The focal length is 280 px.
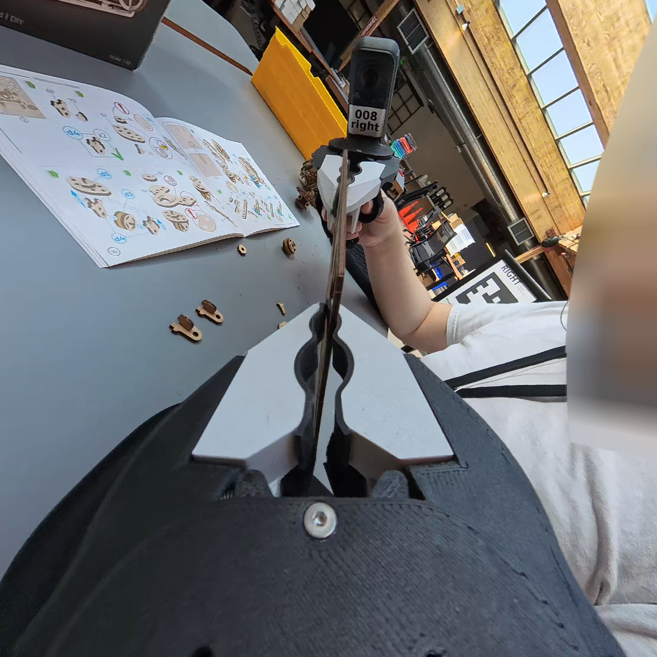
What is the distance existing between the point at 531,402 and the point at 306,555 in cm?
34.3

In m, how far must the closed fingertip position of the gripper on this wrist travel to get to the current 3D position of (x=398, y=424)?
0.09

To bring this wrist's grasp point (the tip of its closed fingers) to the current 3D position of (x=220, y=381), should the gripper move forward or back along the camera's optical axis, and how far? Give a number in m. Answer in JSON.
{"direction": "back", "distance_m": 0.067}

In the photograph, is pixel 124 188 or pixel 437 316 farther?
pixel 437 316

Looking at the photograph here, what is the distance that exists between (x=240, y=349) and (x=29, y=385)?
0.12 metres

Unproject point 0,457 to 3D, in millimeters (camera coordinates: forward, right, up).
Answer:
(105, -125, -49)

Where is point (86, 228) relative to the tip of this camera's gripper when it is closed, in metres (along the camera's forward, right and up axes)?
(0.017, -0.148, 0.047)

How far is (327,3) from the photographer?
4.80 m

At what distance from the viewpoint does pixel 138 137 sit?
22.8cm

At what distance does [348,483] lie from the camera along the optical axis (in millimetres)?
229

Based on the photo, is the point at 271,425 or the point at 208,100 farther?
the point at 208,100

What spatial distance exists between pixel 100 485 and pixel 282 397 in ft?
0.31

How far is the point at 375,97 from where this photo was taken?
0.931 ft

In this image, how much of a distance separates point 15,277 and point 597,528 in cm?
43.3

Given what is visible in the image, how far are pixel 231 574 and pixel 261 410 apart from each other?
0.04 m

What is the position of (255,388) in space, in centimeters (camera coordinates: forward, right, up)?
(8.3, -2.2, -1.8)

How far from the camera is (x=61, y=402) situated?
0.12 metres

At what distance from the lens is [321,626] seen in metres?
0.04

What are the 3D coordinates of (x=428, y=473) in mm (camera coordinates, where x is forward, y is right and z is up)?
(61, 22, -32)

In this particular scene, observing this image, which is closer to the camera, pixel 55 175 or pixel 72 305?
pixel 72 305

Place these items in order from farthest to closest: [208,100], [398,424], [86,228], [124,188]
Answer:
[208,100]
[124,188]
[86,228]
[398,424]

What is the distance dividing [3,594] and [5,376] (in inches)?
3.04

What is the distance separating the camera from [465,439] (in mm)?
68

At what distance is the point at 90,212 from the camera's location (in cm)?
17.6

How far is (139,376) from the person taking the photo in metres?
0.15

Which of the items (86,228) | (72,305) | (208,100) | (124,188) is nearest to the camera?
(72,305)

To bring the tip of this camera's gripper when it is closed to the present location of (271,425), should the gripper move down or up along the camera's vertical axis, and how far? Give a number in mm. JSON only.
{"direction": "down", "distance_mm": 40}
